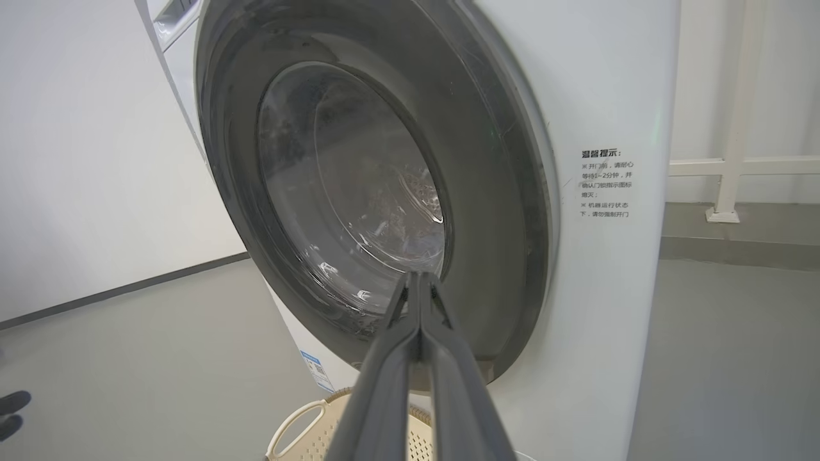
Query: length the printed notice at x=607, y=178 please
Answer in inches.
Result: ~1.8 inches
